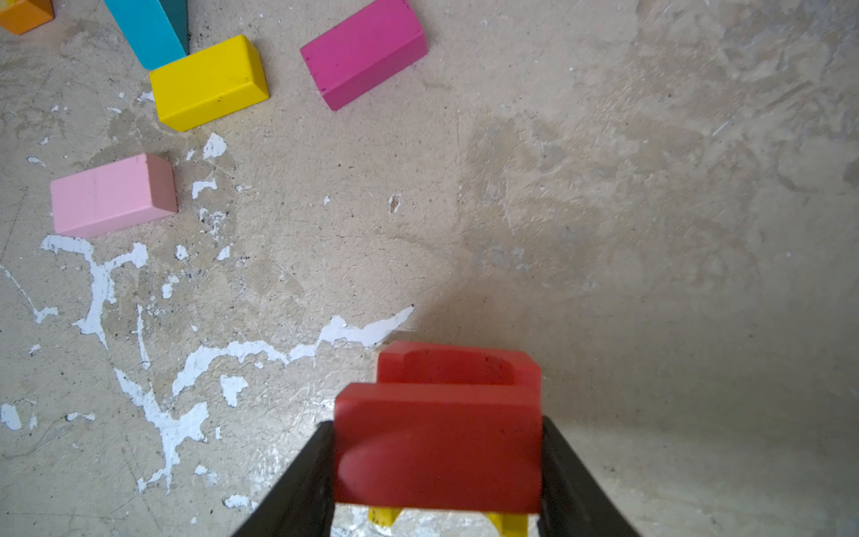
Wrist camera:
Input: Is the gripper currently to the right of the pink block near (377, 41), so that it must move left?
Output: Yes.
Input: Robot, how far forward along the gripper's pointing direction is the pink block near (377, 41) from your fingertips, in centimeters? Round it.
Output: Looks like 12 centimeters.
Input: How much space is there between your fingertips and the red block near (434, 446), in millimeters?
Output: I estimate 19 millimeters.
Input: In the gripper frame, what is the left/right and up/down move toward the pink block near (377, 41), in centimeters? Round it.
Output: Go 2 centimeters to the left and 11 centimeters up.
